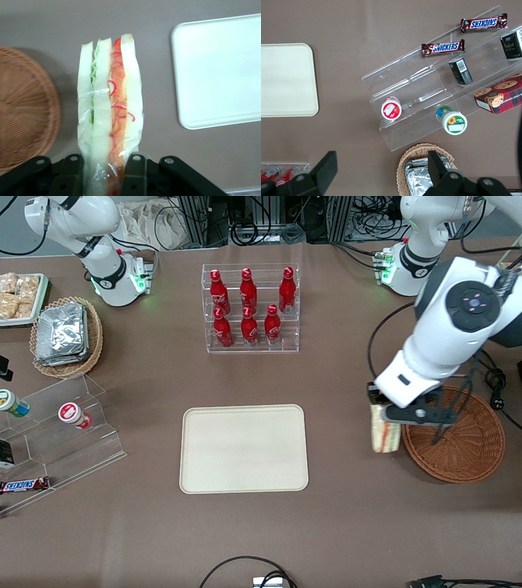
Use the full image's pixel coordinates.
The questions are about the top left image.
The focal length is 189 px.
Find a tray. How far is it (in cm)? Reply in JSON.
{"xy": [230, 69], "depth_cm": 47.0}
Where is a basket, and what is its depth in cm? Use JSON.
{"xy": [6, 108], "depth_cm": 45.2}
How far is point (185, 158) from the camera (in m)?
0.497
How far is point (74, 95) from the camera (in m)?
0.468
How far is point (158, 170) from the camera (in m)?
0.110
